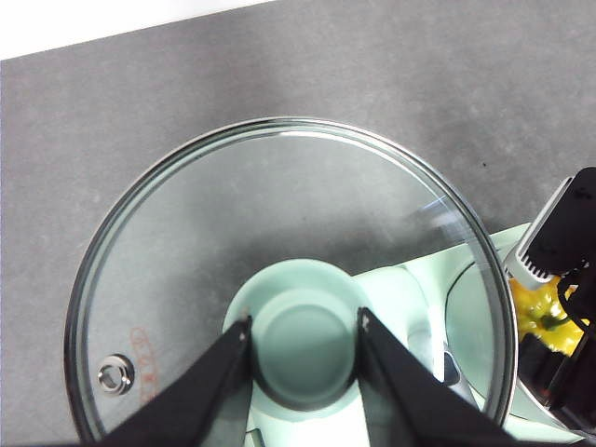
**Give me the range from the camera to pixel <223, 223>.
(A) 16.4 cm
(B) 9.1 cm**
A

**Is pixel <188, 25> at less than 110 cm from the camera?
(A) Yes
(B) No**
A

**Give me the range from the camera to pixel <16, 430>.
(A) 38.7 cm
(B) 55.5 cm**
A

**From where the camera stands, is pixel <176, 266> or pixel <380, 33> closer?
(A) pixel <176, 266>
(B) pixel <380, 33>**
A

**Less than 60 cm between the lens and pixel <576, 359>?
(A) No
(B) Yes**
B

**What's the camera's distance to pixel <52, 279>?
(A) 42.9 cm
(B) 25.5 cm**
A

